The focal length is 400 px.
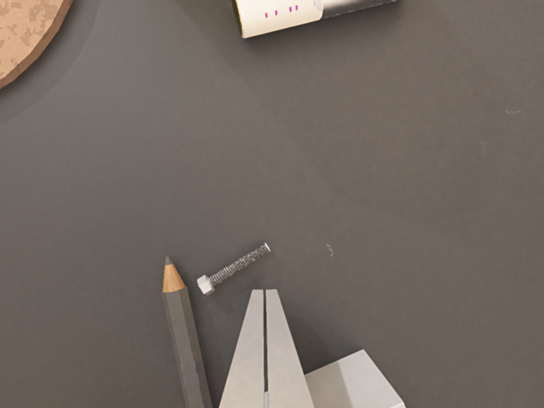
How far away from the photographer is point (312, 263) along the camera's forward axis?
11.7 cm

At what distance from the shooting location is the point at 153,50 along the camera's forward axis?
4.32 inches

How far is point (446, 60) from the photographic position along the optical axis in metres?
0.12

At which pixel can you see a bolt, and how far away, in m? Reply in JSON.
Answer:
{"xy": [229, 270], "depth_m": 0.112}

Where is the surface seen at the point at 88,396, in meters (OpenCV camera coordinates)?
(-0.052, 0.055, 0.113)

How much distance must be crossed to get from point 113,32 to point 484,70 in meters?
0.11

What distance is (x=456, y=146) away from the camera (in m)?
0.12

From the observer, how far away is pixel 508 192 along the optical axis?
0.12 meters

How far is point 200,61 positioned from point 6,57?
1.95 inches

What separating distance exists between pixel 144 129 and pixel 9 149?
0.04 meters

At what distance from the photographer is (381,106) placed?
0.12 metres

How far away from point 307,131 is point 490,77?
58 millimetres

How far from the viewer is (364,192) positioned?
11.7 cm

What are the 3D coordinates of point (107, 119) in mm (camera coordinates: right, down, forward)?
(-45, -23, 110)

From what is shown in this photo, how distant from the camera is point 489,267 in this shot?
12.2 cm
